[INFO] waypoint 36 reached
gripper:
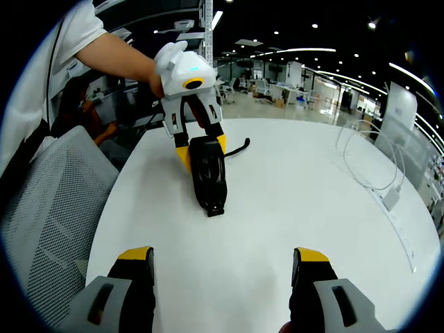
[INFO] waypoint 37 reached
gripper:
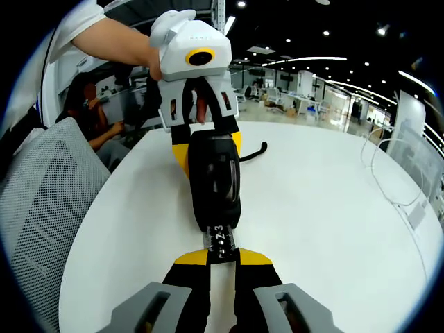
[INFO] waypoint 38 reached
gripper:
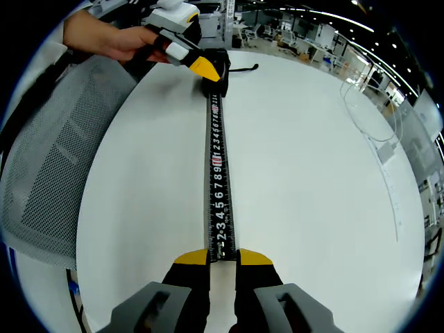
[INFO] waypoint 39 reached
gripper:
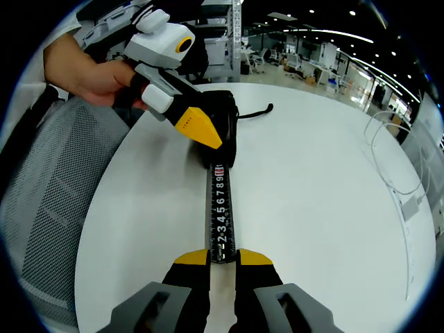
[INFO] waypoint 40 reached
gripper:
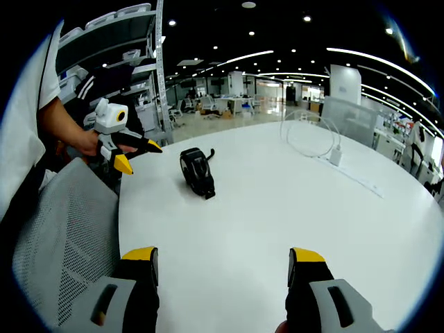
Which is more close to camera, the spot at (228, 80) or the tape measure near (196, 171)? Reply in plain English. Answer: Of the spot at (228, 80) and the tape measure near (196, 171), the camera is closer to the tape measure near (196, 171).
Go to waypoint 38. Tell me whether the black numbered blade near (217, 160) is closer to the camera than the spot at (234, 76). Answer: Yep
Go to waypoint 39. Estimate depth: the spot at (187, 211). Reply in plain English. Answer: Relative to the camera, the spot at (187, 211) sits at a depth of 159 millimetres.
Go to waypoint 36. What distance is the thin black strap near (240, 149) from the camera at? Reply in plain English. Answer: By my estimate, the thin black strap near (240, 149) is 334 millimetres from the camera.
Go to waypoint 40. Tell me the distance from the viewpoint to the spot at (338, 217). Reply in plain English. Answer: The depth at the spot at (338, 217) is 207 millimetres.
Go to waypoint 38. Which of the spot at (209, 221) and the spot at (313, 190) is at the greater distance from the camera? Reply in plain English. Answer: In terms of distance to the camera, between the spot at (209, 221) and the spot at (313, 190) the larger belongs to the spot at (313, 190).
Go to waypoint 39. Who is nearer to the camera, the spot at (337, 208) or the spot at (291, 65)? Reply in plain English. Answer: Out of the spot at (337, 208) and the spot at (291, 65), closest to the camera is the spot at (337, 208).
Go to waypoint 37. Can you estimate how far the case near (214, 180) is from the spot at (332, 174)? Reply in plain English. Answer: The actual distance between the spot at (332, 174) and the case near (214, 180) is close to 245 millimetres.
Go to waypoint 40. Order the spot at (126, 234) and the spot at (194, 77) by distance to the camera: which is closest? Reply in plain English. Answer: Of the spot at (126, 234) and the spot at (194, 77), the camera is closer to the spot at (126, 234).
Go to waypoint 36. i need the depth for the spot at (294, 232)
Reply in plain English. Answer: The spot at (294, 232) sits 172 millimetres from the camera.
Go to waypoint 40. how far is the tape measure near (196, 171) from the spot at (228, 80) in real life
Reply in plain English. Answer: In the real scene, the spot at (228, 80) and the tape measure near (196, 171) are separated by 6002 millimetres, point to point.
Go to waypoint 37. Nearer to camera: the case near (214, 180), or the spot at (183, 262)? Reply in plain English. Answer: Comparing the case near (214, 180) and the spot at (183, 262), the smaller distance from the camera belongs to the spot at (183, 262).
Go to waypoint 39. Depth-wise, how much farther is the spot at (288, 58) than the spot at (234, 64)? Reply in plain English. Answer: How much farther the spot at (288, 58) is than the spot at (234, 64) from the camera: 2237 millimetres.
